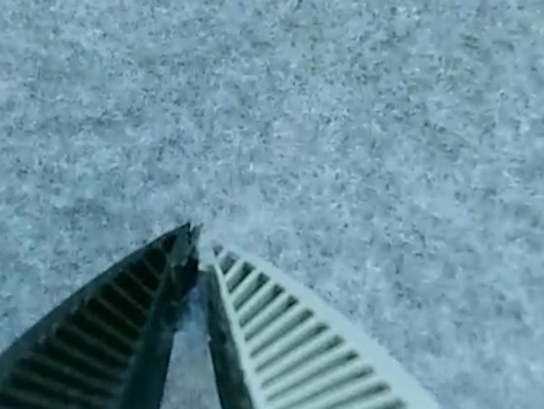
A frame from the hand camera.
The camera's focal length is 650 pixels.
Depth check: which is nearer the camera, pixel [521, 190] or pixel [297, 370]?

pixel [297, 370]

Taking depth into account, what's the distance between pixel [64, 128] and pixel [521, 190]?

9.4 centimetres

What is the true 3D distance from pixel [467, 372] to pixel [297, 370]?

5.2 centimetres

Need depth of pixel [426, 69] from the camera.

13.4 centimetres

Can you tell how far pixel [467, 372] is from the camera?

13.3 centimetres

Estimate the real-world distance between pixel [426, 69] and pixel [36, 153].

8.3 centimetres

